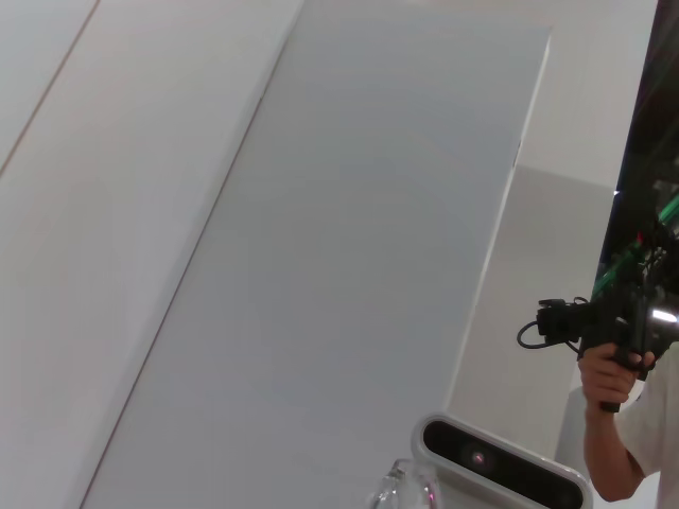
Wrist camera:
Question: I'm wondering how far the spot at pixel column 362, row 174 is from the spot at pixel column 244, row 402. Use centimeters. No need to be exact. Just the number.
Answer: 34

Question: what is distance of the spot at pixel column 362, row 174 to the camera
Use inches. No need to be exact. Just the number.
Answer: 35

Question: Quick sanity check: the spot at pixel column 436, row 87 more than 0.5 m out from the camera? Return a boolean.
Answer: True

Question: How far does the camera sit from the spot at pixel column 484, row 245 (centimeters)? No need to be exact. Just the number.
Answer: 86

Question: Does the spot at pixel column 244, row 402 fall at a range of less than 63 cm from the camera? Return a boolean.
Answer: False

